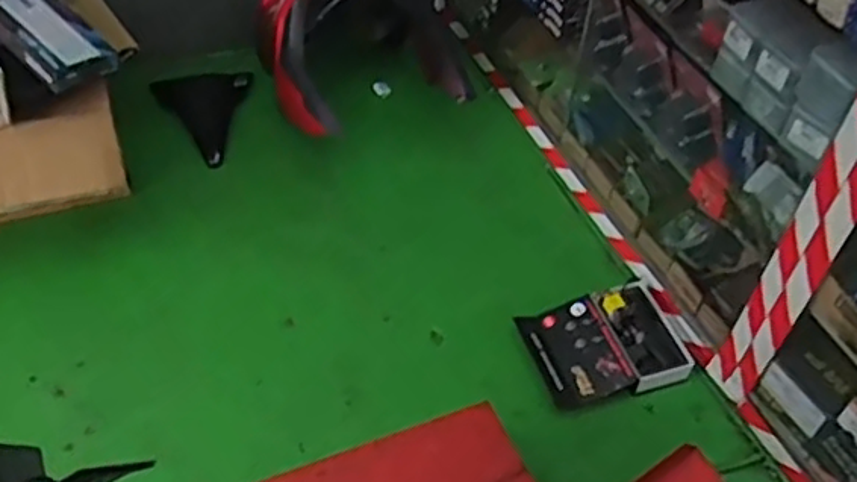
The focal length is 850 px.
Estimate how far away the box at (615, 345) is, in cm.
169.8
